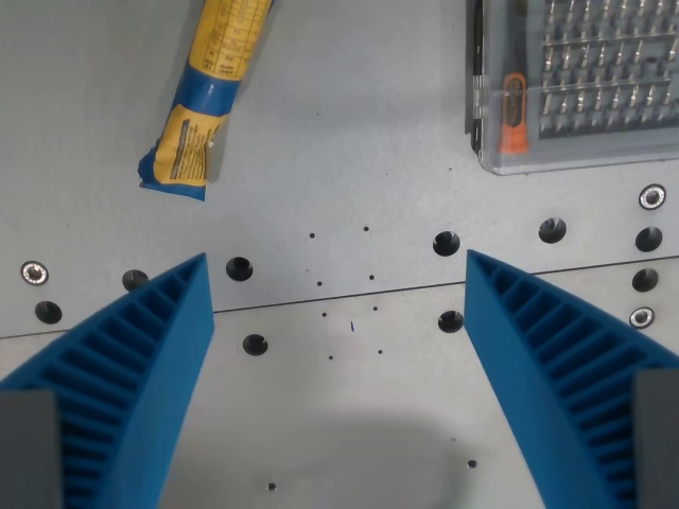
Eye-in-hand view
What's the depth to the blue bag near (206, 94)?
around 13.9 in

How far from the camera would you say the spot at (73, 143) is?
around 15.7 in

What is the distance between the camera and the spot at (302, 38)?
around 14.8 in

Guess how far the spot at (2, 346) is from the lens.
around 18.1 in

